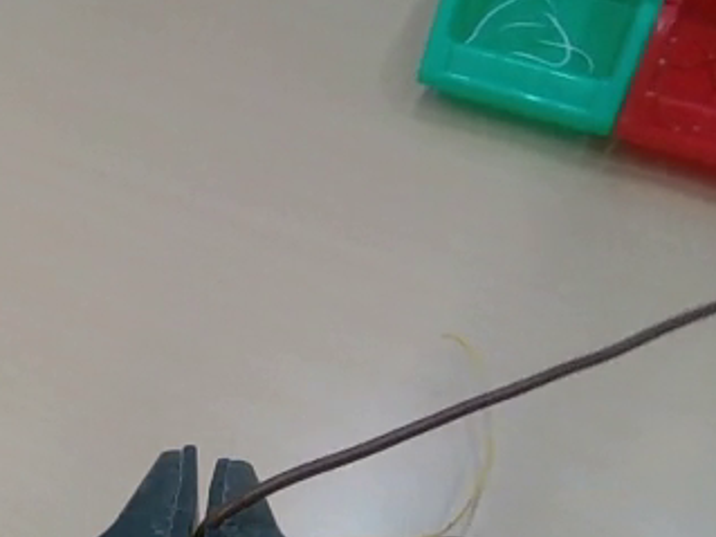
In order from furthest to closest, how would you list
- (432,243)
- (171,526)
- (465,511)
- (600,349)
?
1. (432,243)
2. (600,349)
3. (465,511)
4. (171,526)

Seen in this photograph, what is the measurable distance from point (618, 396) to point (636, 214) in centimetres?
13.1

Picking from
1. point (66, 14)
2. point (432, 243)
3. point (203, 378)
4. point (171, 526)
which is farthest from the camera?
point (66, 14)

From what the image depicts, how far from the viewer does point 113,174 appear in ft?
1.741

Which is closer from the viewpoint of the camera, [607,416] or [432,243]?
[607,416]

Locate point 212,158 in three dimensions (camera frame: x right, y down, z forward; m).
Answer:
(-0.091, -0.067, 0.546)

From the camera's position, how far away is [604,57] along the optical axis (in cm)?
62.6

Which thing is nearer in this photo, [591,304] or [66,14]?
[591,304]

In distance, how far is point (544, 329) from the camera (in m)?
0.484

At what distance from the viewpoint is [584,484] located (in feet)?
1.394

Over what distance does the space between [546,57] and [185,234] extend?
0.902ft

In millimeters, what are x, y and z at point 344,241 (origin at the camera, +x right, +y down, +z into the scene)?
(-9, -14, 511)

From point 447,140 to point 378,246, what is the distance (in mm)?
101

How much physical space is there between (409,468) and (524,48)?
0.321 metres

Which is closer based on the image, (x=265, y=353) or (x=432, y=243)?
(x=265, y=353)

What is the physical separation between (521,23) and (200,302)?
310 mm

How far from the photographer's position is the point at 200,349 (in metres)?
0.453

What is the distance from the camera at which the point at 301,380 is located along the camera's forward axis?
1.466 feet

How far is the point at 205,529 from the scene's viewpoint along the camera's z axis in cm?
10.2

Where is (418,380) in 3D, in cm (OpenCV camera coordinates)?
(3.0, 5.8, 45.4)

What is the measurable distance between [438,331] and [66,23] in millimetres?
355

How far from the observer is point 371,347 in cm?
46.5

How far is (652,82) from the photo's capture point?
21.32 inches
